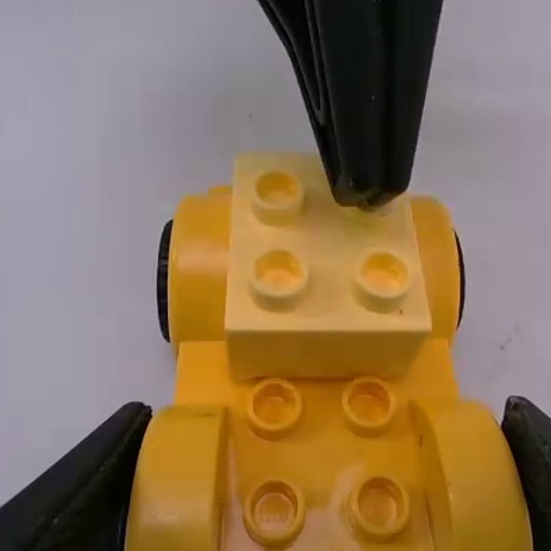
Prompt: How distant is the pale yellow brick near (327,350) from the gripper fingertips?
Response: Approximately 16 mm.

